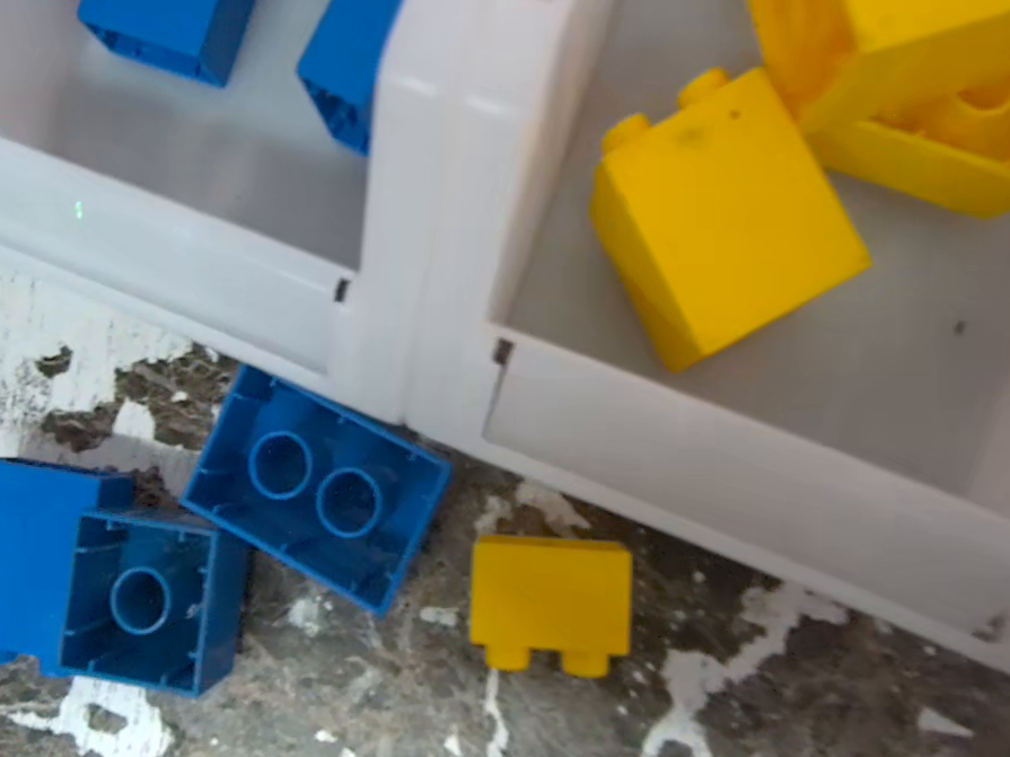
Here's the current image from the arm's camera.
For the small square blue brick at (x=31, y=501) to end up at the yellow brick at (x=550, y=590), does it shift right or left?
1. right
2. left
1
Is the yellow brick at (x=550, y=590) more than 0.01 meters wide from edge to edge?
1. Yes
2. No
1
